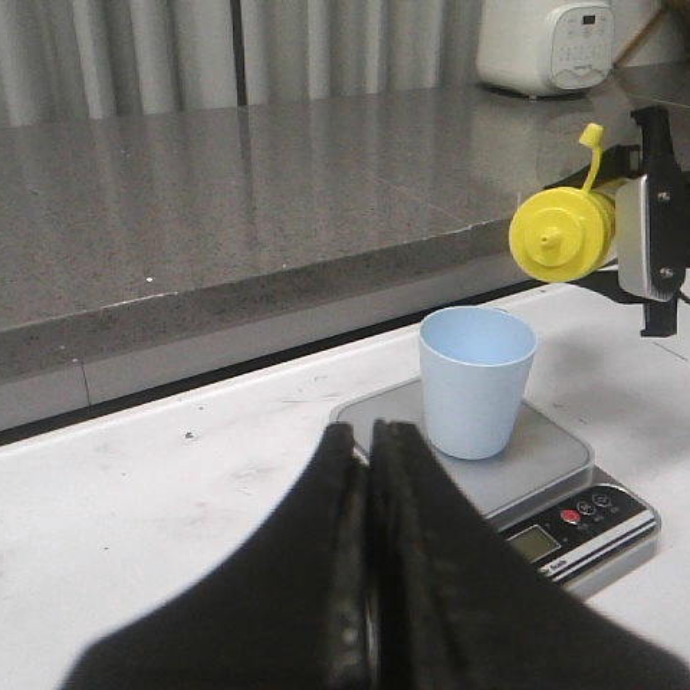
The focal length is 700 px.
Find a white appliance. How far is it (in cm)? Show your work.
Position in the image: (546, 43)
Endpoints: (477, 48), (614, 48)
Size in pixels = 614 - 477 = 137 px
Physical size ~ 23.9 cm
Distance from the camera = focal length * physical size / size in pixels = 700 * 23.9 / 137 = 122.1 cm
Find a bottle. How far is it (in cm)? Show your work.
Position in the image: (561, 235)
Endpoints: (550, 188), (613, 241)
Size in pixels = sqrt((613 - 550)**2 + (241 - 188)**2) = 82 px
Physical size ~ 5.2 cm
Distance from the camera = focal length * physical size / size in pixels = 700 * 5.2 / 82 = 44.4 cm
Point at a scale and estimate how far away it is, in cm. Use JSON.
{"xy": [567, 465], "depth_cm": 47.3}
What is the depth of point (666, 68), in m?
1.602
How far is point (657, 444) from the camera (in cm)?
55.0
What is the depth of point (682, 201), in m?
0.416
